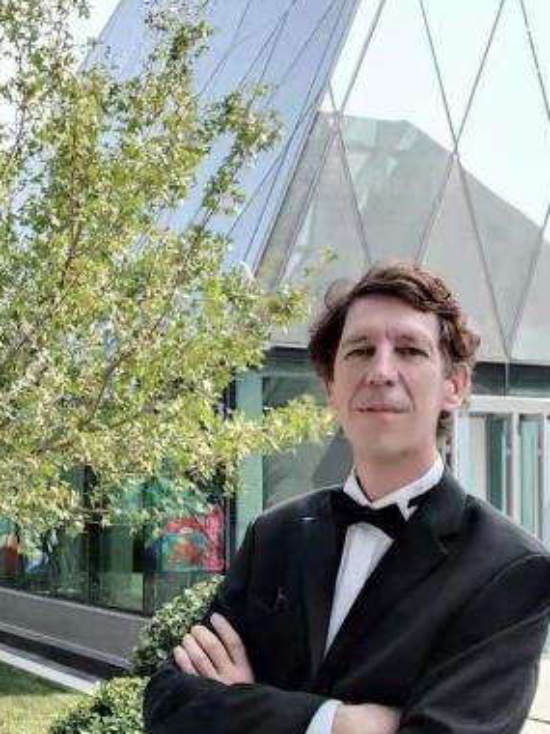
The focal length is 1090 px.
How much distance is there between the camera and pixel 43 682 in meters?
10.9

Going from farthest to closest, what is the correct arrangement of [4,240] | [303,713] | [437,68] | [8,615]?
[8,615]
[437,68]
[4,240]
[303,713]

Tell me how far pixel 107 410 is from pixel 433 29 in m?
6.95

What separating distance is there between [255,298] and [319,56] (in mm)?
4508

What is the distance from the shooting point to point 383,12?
11.8m

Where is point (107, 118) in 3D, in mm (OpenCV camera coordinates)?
(-1118, -1642, 7427)

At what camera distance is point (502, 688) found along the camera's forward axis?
1597 millimetres

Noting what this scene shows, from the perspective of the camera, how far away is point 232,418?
932 centimetres

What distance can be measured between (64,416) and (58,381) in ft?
1.53

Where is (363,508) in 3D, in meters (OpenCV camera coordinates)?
(0.15, 0.24, 1.84)

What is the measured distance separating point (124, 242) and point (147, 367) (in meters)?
0.87

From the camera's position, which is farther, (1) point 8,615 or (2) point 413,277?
(1) point 8,615

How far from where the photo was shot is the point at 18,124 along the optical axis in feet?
23.1

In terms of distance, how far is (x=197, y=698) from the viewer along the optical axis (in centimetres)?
174

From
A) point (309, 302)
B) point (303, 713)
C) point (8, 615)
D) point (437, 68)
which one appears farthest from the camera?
point (8, 615)

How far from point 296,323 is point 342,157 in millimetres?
2572

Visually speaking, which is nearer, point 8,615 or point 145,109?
point 145,109

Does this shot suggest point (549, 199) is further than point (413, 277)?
Yes

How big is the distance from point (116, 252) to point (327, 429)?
2.75 meters

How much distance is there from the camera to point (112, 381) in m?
7.36

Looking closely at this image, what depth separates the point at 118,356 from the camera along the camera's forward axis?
7.27 meters

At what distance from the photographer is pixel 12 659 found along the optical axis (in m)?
12.6

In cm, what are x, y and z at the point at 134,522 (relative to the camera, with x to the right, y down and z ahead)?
(-139, 153, 1062)
